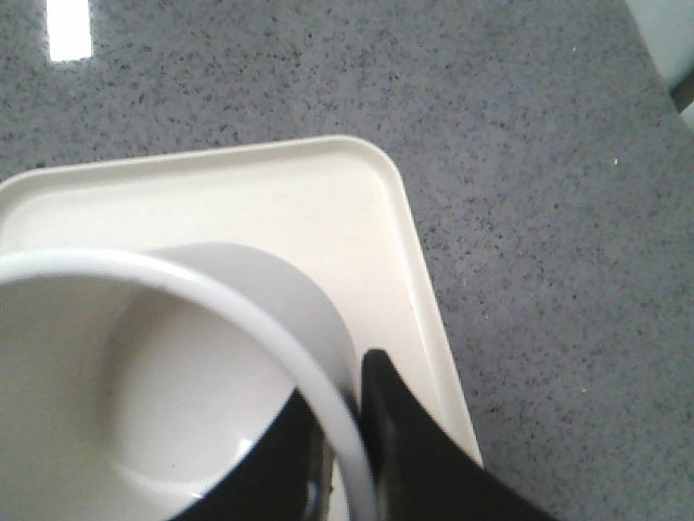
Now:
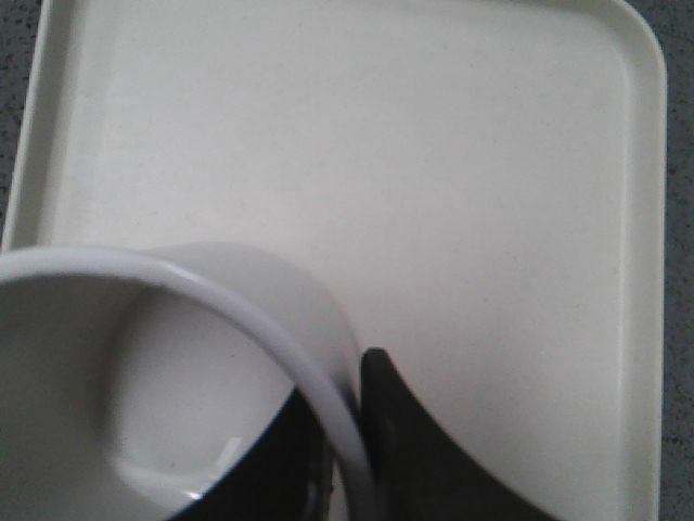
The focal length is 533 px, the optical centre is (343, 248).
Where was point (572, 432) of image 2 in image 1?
hidden
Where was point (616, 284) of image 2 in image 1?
[414, 317]
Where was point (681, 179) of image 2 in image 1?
[440, 234]
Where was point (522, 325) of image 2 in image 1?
hidden
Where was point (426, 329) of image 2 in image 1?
hidden
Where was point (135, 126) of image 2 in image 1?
hidden
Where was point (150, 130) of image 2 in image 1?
hidden
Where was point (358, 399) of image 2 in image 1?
on the gripper
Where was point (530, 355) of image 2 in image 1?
hidden
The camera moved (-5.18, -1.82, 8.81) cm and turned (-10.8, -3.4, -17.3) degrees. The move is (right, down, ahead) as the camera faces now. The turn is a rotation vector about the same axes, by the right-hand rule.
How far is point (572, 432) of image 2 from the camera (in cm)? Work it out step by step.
In image 1: hidden, so can't triangulate
Estimated depth: about 19.4 cm
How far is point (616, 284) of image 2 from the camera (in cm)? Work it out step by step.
In image 1: (414, 317)
Lens distortion: small
Corrected for the turn = (414, 317) rotated by (10.8, 3.4, 17.3) degrees = (436, 240)
Disparity in x = 436 - 616 = -180 px
Pixels from centre = 436 - 343 = 93 px
Depth = (focal length * move right - pixels from centre * move ahead) / disparity = (533 * (-5.18) - 93 * 8.81) / (-180) = (-2760.94 - 819.33) / (-180) = -3580.27 / (-180) = 19.9 cm
